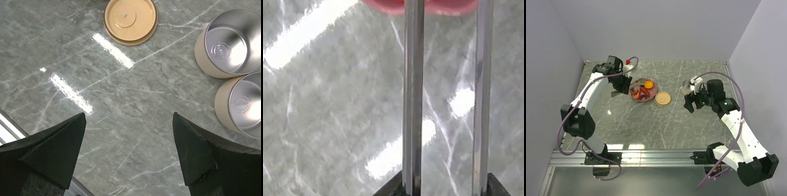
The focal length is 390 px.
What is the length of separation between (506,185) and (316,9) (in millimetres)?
206

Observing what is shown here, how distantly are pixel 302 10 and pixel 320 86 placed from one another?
55 mm

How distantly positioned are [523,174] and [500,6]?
0.14 meters

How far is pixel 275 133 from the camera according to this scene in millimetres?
319

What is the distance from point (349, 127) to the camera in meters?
0.32

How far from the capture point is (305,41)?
0.30 m

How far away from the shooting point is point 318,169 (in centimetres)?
32.7

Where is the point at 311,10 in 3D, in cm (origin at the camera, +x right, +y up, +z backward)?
(-5.5, 6.0, -29.1)

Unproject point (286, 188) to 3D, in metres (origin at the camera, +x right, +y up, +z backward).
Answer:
(-0.087, -0.075, -0.333)

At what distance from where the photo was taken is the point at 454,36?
0.29 meters

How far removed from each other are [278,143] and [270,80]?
0.164 ft

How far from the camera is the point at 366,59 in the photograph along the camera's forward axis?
29.9 cm

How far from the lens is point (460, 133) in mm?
311

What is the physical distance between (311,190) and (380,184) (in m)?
0.06

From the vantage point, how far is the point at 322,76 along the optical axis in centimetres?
30.4

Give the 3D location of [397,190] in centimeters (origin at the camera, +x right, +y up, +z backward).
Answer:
(0.1, -2.9, -12.0)

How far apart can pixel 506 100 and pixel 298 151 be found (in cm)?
17.1

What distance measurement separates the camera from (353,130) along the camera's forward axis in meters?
0.32
